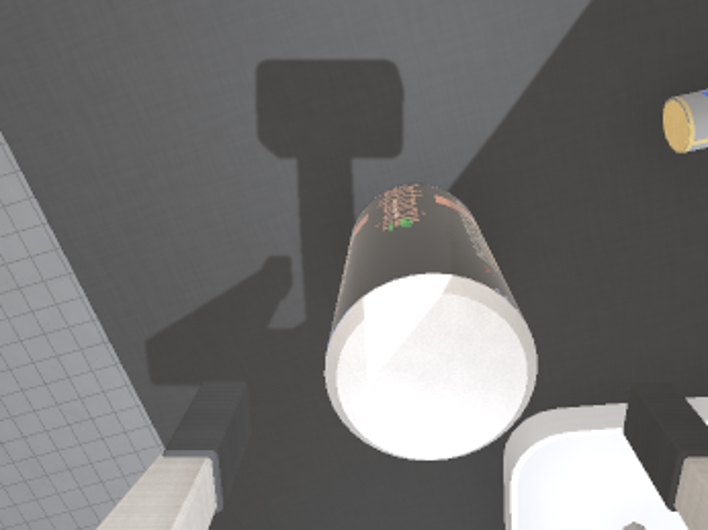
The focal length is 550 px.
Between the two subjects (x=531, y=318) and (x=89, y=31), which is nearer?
(x=89, y=31)

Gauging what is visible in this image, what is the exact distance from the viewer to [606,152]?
0.838 feet

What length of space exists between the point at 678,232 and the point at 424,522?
8.99 inches

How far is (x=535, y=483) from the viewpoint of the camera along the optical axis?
328 millimetres

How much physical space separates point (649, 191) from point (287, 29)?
0.193 metres

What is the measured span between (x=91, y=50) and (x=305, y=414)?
216mm

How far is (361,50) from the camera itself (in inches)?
9.69

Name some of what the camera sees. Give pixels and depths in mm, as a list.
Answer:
- can [426, 332]: 161 mm
- tray [610, 496]: 328 mm

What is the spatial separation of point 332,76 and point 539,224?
126mm

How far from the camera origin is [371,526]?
0.350 m

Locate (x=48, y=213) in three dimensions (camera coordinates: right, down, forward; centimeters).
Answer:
(-15.1, -2.6, 28.6)

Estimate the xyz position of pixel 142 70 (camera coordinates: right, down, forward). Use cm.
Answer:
(-9.7, -9.0, 25.7)

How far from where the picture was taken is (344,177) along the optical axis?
269mm

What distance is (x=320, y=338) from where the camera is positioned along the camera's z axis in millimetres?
303

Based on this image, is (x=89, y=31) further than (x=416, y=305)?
Yes

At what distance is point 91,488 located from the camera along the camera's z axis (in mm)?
1232

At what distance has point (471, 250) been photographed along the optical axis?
18.7 centimetres
